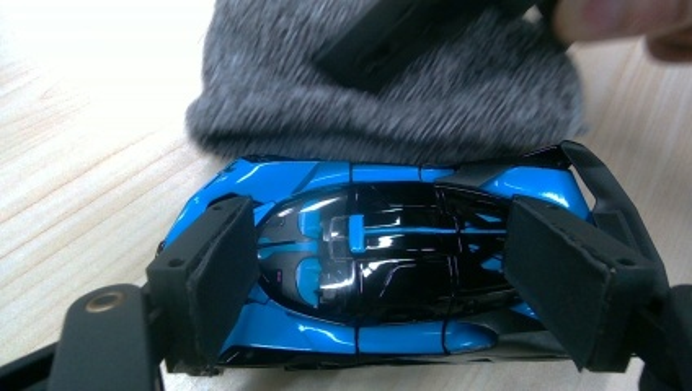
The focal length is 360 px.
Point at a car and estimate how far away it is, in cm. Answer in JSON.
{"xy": [382, 289], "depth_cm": 8.5}
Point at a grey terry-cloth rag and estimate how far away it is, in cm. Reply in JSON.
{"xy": [482, 101], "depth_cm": 11.5}
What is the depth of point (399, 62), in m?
0.114
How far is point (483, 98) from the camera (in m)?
0.115
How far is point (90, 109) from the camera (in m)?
0.156
